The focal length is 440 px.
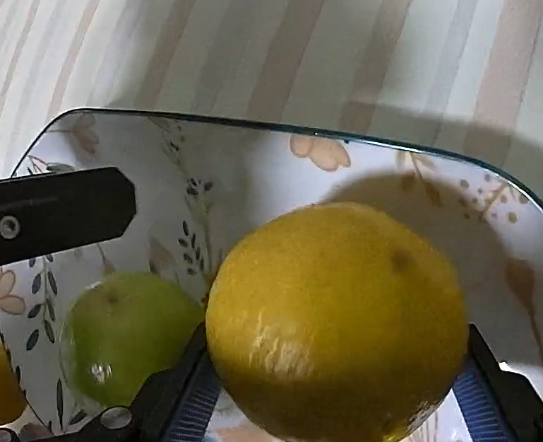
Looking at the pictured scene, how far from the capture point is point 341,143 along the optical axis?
120 mm

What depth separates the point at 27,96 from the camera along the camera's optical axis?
0.248m

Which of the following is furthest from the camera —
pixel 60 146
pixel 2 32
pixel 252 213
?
pixel 2 32

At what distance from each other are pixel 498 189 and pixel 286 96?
0.088 meters

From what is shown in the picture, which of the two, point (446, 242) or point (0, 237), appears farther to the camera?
point (446, 242)

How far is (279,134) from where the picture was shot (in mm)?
129

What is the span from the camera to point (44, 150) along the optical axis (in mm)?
193

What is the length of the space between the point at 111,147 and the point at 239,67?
0.206 feet

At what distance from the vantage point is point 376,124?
0.143 meters

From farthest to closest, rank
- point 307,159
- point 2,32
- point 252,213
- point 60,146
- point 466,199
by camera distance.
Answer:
point 2,32 → point 60,146 → point 252,213 → point 307,159 → point 466,199

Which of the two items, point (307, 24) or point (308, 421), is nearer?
point (308, 421)

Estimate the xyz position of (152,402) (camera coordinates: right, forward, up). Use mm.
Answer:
(-25, 81, -36)

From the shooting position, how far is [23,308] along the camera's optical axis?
210 mm

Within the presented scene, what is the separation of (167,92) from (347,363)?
15.0cm

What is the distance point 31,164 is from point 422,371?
0.200 metres

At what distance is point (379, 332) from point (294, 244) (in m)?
0.025

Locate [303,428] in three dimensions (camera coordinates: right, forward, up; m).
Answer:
(0.006, 0.087, -0.045)

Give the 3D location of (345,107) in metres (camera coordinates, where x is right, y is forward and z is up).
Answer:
(0.025, 0.149, 0.040)

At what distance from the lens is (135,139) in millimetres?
166

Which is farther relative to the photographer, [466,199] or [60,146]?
[60,146]

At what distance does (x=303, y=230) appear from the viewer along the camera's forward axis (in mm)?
92

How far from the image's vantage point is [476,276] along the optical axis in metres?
0.114

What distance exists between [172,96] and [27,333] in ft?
0.484
